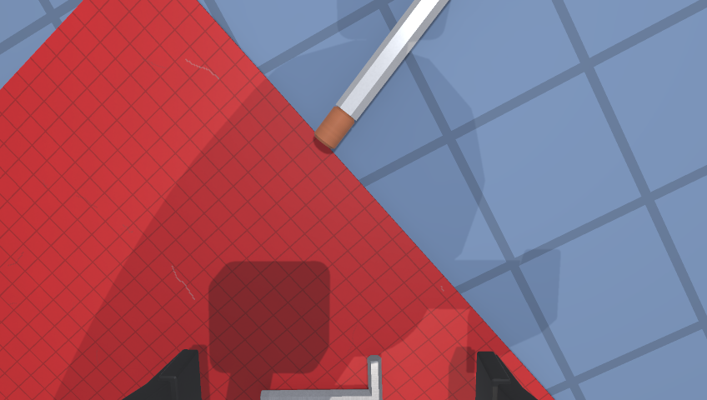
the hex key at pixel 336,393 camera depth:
18 cm.
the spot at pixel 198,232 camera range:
17 cm.
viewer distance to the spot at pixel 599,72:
16 cm.
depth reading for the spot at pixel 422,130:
17 cm.
